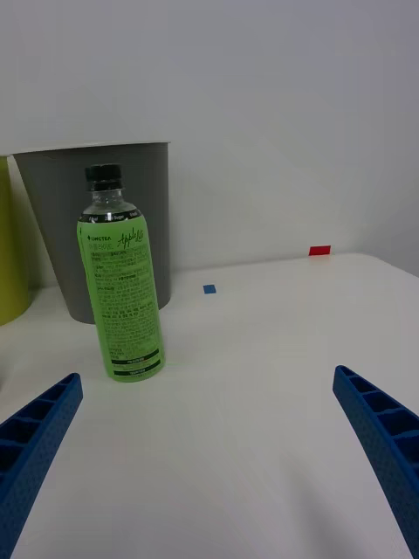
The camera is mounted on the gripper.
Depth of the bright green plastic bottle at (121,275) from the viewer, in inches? 11.9 inches.
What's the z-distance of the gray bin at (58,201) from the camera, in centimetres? 39.7 centimetres.
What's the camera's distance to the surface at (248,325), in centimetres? 44.1 centimetres.
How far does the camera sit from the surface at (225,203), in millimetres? 617 millimetres.
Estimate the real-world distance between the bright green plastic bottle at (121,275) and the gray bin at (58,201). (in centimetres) 16.3 centimetres.
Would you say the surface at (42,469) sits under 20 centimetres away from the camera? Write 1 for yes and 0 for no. 1
